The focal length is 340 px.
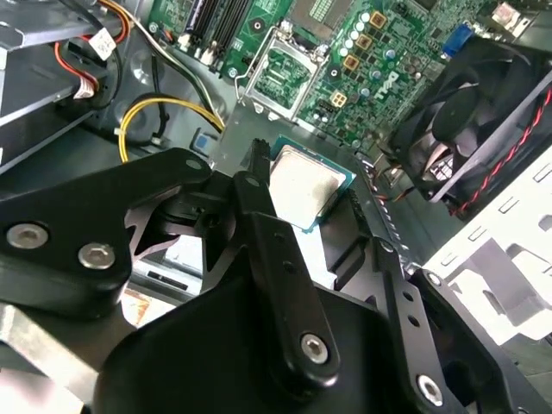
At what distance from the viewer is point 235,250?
0.094 metres

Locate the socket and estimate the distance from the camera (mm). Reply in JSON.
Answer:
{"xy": [278, 75], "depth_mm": 296}

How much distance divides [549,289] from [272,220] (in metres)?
0.521

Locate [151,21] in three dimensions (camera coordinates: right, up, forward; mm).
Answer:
(-101, 150, 276)

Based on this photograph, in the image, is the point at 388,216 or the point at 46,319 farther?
the point at 388,216

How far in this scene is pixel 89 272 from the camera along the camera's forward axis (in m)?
0.062

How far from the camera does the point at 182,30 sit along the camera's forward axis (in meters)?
0.279

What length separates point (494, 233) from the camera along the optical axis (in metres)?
0.189

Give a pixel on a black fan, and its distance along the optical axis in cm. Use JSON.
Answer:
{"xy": [474, 113], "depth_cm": 19.9}

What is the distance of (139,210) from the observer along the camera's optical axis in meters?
0.085

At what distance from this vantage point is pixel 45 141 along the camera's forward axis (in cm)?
24.4

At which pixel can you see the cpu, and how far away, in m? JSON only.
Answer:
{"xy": [304, 183], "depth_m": 0.145}

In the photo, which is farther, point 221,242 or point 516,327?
point 516,327

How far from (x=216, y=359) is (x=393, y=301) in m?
0.051

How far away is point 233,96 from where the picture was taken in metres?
0.315

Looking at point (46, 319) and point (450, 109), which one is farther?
point (450, 109)

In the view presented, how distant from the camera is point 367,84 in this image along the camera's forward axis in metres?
0.299

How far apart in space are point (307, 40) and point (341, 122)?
0.078 meters

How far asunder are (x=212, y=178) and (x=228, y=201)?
12 mm

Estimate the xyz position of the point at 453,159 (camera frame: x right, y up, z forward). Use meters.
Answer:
(0.106, 0.027, 0.203)
